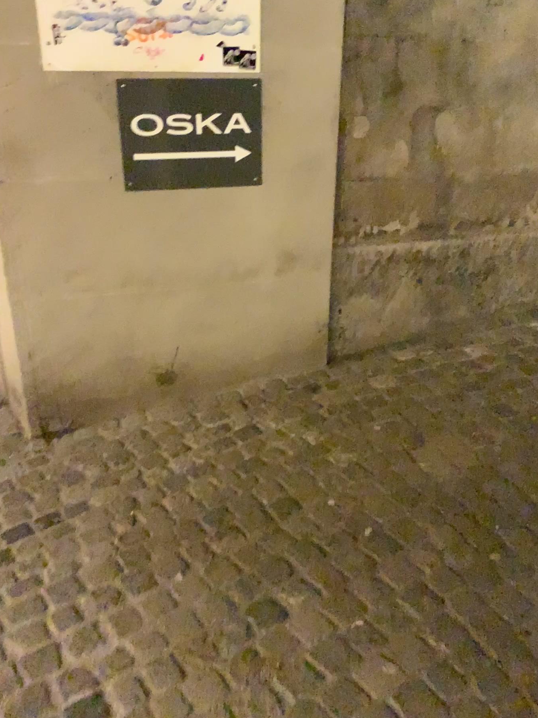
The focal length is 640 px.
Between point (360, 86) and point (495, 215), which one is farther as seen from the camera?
point (495, 215)

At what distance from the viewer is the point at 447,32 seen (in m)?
2.74

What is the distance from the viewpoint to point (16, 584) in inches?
73.8

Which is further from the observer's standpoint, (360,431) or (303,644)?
(360,431)

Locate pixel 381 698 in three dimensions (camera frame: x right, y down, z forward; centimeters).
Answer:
(25, 76, 145)

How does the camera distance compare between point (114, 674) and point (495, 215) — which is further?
point (495, 215)

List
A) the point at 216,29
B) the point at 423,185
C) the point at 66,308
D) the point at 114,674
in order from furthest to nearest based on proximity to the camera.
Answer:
the point at 423,185 → the point at 66,308 → the point at 216,29 → the point at 114,674

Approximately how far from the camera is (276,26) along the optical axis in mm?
2411

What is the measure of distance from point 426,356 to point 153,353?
4.32 ft

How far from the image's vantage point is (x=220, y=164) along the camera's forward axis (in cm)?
254

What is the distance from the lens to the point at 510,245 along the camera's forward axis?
3239 millimetres

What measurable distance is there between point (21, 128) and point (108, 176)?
0.34m

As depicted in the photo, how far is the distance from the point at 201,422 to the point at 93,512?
667mm

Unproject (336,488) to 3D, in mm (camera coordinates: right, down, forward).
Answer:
(236, 451, 2237)

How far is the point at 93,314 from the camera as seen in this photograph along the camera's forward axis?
8.56 feet

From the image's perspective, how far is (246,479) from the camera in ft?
7.61

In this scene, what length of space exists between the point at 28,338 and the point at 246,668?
1.59 m

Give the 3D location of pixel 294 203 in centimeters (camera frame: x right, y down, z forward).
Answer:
(11, -66, 272)

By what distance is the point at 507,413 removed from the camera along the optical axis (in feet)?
8.61

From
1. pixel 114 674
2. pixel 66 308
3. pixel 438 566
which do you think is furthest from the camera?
pixel 66 308

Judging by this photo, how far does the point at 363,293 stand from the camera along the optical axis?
10.1ft

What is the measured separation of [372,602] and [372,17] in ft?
7.36

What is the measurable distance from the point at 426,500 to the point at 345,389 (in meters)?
0.84
